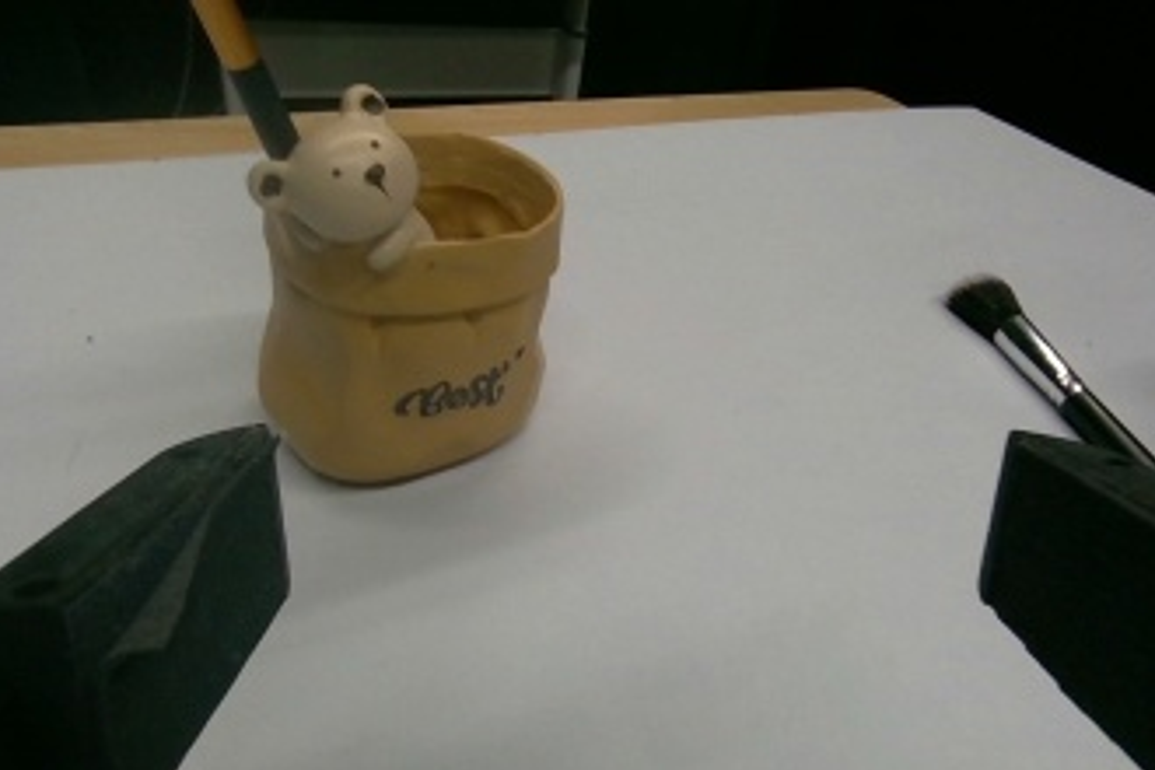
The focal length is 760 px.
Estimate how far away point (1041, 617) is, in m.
0.09
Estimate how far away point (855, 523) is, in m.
0.24
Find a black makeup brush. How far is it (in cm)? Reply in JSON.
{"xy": [978, 302], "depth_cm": 33.1}
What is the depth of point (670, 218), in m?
0.38
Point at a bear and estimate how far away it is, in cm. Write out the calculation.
Position in the image: (341, 187)
Edges: (309, 138), (404, 254)
Apparent size = √((404 − 309)² + (254 − 138)²) = 150 px
Physical size ≈ 3.1 cm
Depth = focal length × physical size ÷ apparent size = 760 × 3.1 ÷ 150 = 15.7 cm
